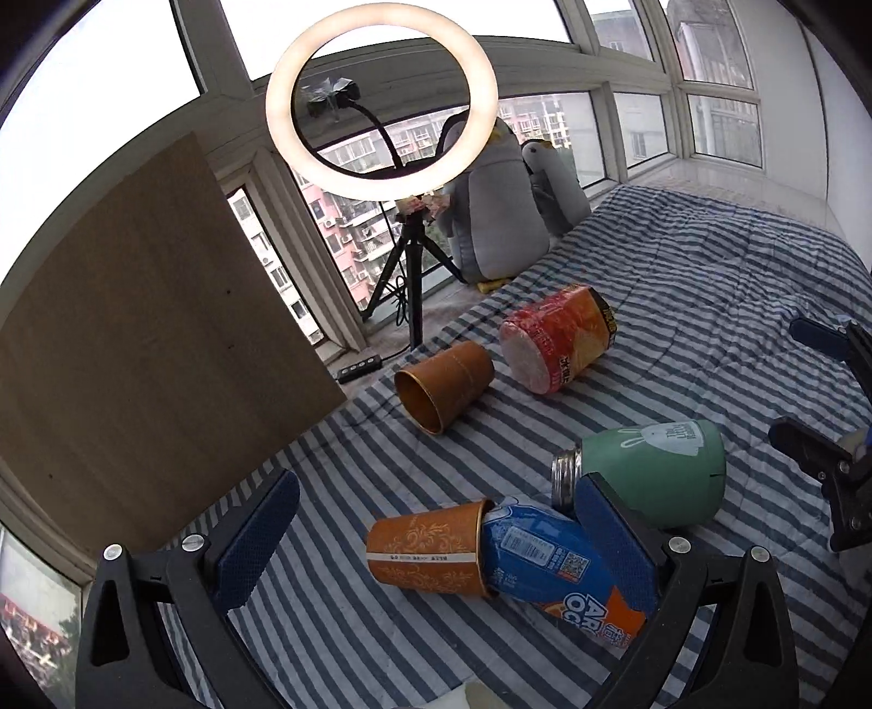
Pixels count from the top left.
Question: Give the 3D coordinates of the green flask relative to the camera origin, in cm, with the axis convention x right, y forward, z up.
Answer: (12.8, 16.9, -6.1)

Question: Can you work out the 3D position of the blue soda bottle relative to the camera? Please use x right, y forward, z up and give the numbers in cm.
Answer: (6.0, 15.7, -10.6)

